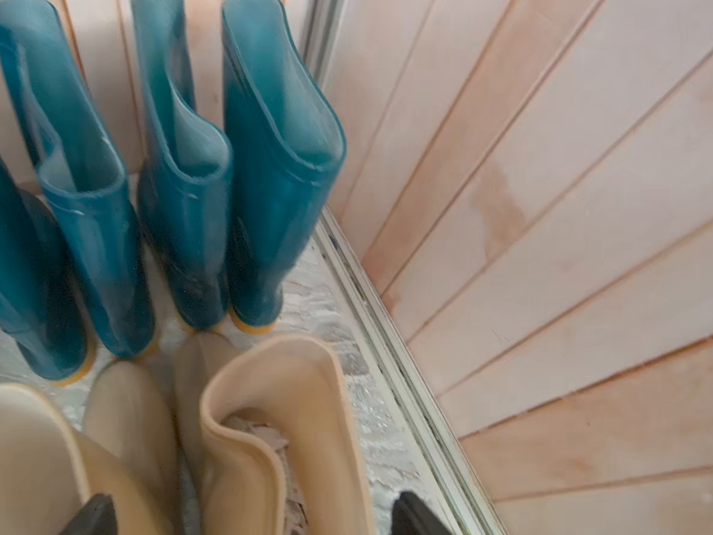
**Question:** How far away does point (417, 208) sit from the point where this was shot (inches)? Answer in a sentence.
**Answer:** The z-distance from the camera to point (417, 208) is 18.6 inches.

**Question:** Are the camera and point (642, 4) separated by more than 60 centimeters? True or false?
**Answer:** false

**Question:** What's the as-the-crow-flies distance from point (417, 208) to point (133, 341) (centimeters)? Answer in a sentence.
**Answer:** In the real scene, point (417, 208) and point (133, 341) are separated by 32.6 centimeters, point to point.

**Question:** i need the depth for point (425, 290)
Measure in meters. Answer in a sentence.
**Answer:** From the lens, point (425, 290) is about 0.496 meters away.

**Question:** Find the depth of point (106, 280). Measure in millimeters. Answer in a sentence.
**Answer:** Looking through the camera, point (106, 280) is about 233 millimeters away.

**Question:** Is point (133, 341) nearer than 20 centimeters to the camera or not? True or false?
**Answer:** false

